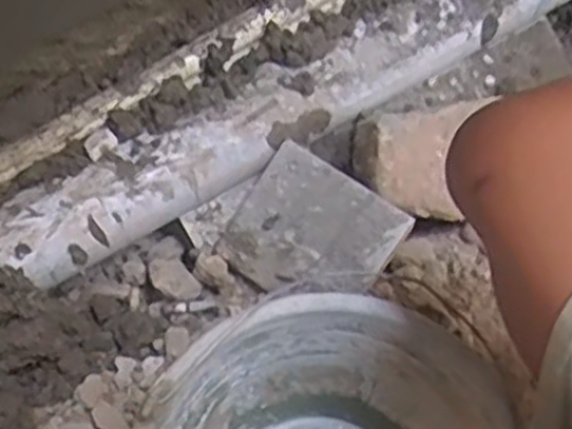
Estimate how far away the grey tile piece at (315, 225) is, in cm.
70.2
